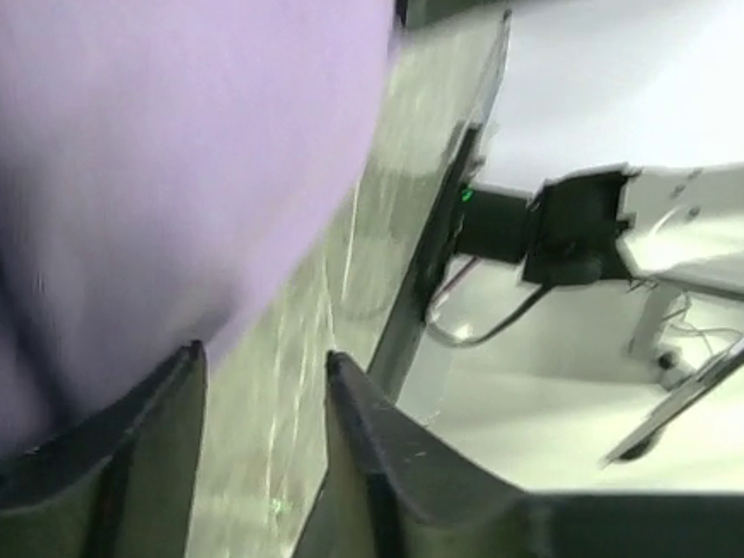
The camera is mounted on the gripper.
With the gripper as reference, the lavender cloth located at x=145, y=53 sits to the left.
